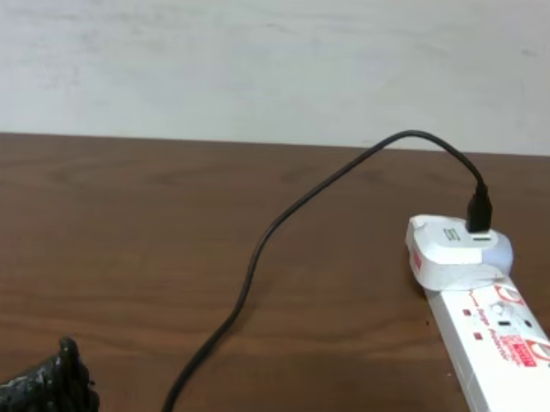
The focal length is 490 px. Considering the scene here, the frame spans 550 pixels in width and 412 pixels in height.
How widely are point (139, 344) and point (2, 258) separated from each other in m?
0.158

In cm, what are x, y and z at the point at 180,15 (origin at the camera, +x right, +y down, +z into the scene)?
(-10.1, -20.7, 54.9)

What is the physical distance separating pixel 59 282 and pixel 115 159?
0.218 meters

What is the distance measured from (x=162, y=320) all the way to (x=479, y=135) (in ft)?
1.503

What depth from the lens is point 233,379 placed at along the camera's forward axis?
0.986ft

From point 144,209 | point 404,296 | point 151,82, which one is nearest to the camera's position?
point 404,296

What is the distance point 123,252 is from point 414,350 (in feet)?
0.803

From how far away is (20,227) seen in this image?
1.472ft

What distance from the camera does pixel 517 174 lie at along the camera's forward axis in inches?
22.11

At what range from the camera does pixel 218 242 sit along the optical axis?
1.411 feet

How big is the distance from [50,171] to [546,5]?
1.880 feet

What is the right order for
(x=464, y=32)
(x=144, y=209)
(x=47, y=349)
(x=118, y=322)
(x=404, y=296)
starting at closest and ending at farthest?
(x=47, y=349), (x=118, y=322), (x=404, y=296), (x=144, y=209), (x=464, y=32)

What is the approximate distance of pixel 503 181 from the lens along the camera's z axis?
54.0cm

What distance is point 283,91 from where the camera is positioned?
1.925ft

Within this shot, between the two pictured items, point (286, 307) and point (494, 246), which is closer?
point (494, 246)

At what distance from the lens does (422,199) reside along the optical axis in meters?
0.499

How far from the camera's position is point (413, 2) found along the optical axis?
53.1 cm

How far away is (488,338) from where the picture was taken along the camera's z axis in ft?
0.954

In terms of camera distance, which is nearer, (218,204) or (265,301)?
(265,301)

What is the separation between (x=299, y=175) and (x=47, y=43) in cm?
31.6

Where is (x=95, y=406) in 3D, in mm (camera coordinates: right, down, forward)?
(-36, 40, 101)

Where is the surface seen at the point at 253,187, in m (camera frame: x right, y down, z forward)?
(-0.021, -0.019, 0.518)

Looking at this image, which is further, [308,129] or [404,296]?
[308,129]
